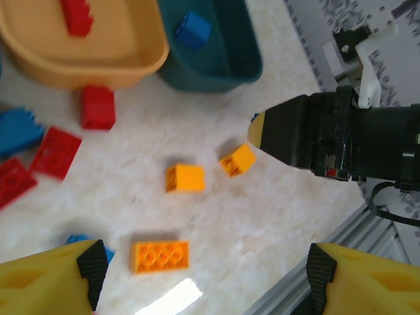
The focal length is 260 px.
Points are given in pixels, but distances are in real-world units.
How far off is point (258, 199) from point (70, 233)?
0.269 metres

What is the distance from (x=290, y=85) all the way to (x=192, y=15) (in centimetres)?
25.7

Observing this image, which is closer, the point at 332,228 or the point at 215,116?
the point at 215,116

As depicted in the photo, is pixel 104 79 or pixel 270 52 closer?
pixel 104 79

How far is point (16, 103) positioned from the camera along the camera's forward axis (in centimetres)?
26.3

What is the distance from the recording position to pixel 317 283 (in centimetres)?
8.8

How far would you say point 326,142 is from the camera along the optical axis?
19.4 cm

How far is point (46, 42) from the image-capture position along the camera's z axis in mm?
291

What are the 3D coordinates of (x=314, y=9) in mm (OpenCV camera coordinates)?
(256, -366, 644)

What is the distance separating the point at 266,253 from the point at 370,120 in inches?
10.58

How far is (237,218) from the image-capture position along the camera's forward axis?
384 mm

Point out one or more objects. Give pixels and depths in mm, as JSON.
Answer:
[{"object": "long orange-yellow brick", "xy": [161, 255], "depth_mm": 293}]

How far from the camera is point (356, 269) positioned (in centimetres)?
7.0

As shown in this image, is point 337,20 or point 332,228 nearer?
point 332,228

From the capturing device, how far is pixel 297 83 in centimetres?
55.8

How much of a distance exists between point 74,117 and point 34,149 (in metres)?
0.055

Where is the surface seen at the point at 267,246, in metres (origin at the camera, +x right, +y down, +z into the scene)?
(0.090, 0.137, 0.404)

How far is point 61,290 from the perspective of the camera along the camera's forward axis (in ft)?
0.215
